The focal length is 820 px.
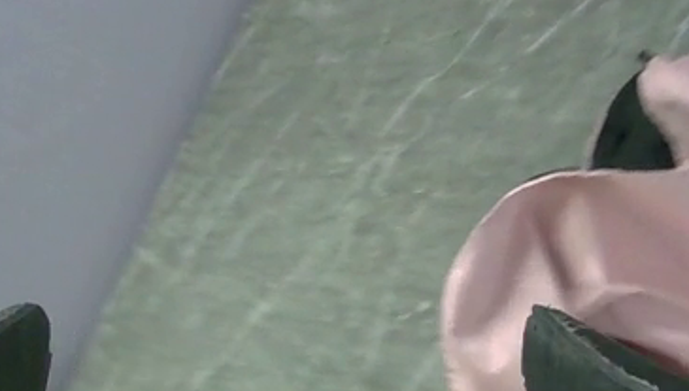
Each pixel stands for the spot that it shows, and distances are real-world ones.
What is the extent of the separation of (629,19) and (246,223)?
0.282 meters

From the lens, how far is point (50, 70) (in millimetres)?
622

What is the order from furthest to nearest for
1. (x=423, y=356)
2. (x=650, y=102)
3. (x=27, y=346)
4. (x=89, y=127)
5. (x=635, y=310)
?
(x=89, y=127)
(x=423, y=356)
(x=650, y=102)
(x=635, y=310)
(x=27, y=346)

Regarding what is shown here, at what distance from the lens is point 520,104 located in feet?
1.480

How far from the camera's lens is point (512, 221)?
0.673ft

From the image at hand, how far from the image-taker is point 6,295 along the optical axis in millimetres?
621

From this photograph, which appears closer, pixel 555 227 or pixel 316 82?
pixel 555 227

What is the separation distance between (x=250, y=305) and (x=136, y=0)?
28.3 cm

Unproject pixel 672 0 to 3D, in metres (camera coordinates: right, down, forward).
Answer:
(0.162, -0.096, 0.413)

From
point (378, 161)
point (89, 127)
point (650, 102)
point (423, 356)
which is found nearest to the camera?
point (650, 102)

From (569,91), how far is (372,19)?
0.607 feet

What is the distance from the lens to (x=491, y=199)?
0.436 m

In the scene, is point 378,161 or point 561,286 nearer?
point 561,286

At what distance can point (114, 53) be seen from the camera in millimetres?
655

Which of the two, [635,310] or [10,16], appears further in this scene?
[10,16]

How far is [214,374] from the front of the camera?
526 millimetres

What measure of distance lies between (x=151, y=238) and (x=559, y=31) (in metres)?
0.357

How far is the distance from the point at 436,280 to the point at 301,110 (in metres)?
0.199

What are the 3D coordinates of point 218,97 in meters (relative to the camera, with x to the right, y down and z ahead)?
(-0.105, -0.080, 0.676)

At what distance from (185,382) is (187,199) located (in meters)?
0.156

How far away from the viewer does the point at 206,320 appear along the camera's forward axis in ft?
1.823

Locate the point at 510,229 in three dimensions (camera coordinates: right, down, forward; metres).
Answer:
(0.041, 0.009, 0.205)

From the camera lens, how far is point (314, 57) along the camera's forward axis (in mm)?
603
